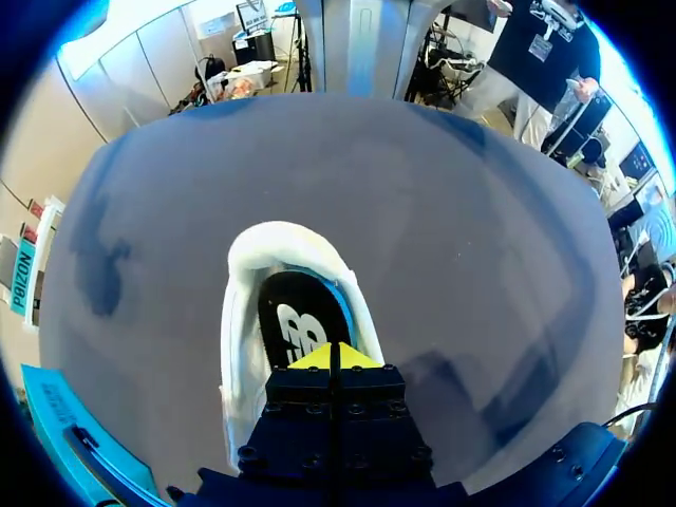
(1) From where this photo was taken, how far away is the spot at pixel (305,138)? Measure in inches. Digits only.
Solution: 10.7
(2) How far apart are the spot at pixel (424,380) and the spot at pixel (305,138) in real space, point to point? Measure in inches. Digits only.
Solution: 12.5
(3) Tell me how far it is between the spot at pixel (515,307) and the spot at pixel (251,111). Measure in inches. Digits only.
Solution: 19.1
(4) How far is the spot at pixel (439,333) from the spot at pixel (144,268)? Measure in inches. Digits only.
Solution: 13.7
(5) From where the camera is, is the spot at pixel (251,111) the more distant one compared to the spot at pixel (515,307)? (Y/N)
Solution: Y
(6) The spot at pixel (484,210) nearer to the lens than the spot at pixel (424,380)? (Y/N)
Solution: N
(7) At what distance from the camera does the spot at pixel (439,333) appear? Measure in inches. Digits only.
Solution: 7.4
